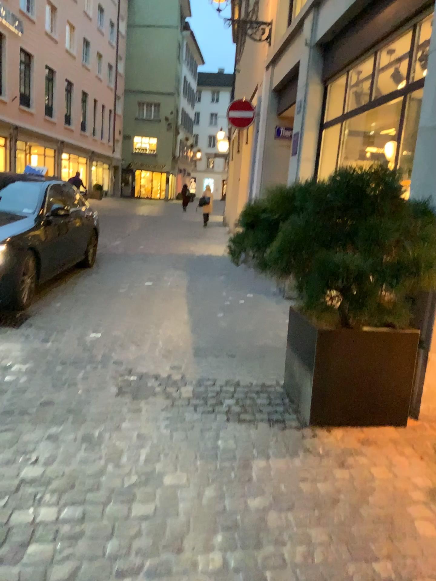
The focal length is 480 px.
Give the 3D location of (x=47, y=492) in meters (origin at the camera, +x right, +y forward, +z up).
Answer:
(-0.74, 2.10, -0.91)

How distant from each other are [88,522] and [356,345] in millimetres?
1642

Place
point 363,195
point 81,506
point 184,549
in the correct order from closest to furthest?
1. point 184,549
2. point 81,506
3. point 363,195

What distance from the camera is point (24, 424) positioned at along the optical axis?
271 centimetres

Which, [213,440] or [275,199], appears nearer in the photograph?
[213,440]

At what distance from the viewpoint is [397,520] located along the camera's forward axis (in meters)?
2.04

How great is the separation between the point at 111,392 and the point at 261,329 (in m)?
2.08

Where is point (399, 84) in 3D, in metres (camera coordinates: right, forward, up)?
(1.48, 3.90, 1.62)

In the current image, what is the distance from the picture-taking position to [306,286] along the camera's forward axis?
7.99 ft

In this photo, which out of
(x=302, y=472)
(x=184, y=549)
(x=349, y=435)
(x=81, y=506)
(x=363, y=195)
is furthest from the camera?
(x=349, y=435)

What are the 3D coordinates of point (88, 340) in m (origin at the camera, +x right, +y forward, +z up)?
(-1.15, 4.29, -0.50)

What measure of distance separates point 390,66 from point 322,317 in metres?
2.76

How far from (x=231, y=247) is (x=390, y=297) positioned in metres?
0.95

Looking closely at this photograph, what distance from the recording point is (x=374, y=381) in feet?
9.12

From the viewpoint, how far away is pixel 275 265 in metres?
2.56

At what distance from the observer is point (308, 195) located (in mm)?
2648

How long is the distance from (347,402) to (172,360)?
157 cm

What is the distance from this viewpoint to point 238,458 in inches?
97.3

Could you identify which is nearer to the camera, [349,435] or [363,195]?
[363,195]

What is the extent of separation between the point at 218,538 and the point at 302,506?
1.43ft

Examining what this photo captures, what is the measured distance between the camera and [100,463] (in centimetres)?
235

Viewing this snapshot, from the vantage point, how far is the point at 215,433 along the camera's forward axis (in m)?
2.72

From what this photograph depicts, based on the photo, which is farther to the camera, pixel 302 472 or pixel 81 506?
pixel 302 472
